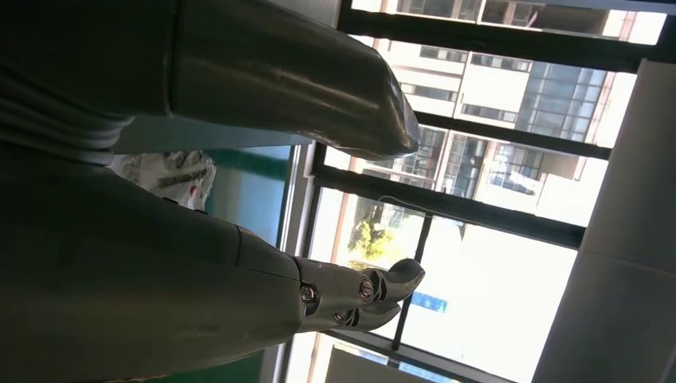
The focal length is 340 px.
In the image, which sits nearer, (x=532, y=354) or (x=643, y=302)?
(x=643, y=302)

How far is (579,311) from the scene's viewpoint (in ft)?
5.343

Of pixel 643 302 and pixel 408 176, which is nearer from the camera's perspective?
pixel 643 302

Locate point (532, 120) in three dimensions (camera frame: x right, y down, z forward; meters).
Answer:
(1.089, -0.418, 1.899)

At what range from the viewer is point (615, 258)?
1.538 meters

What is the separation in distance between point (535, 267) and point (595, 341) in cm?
47.4

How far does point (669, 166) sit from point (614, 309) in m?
0.673

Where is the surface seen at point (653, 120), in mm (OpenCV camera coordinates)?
(1317, -309, 1416)

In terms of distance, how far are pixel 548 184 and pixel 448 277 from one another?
2.662ft

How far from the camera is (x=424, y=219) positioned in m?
2.156

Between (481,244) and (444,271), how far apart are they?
298mm

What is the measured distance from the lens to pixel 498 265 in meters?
2.074

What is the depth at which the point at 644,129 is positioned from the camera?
1431mm

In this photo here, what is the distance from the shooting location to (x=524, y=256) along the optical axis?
78.82 inches

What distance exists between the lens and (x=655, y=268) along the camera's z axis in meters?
1.479

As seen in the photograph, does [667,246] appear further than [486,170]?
No

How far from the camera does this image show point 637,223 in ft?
4.871

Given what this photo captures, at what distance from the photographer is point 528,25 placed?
1.801m

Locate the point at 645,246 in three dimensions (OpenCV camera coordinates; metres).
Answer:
(1.346, 0.224, 1.483)

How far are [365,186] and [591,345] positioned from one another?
1.419 m

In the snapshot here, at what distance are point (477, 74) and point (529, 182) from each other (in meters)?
0.693
